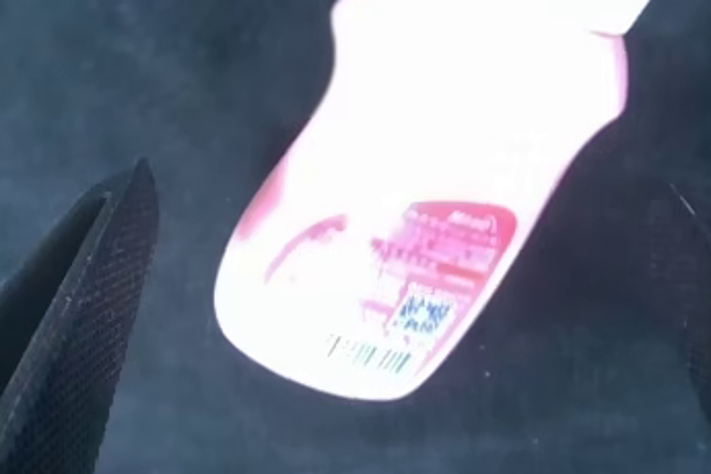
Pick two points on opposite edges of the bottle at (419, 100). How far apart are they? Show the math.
Physical size ~ 4.3 cm
Edges: (334, 62), (566, 166)
Size in the image = sqrt((566 - 334)**2 + (166 - 62)**2) = 254 px
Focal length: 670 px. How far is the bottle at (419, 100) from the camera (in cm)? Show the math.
Distance = focal length * physical size / size in the image = 670 * 4.3 / 254 = 11.3 cm
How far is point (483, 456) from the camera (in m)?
0.206
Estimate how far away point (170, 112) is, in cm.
14.0
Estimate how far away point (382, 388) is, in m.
0.146
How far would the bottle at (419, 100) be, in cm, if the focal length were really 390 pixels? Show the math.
Distance = focal length * physical size / size in the image = 390 * 4.3 / 254 = 6.6 cm
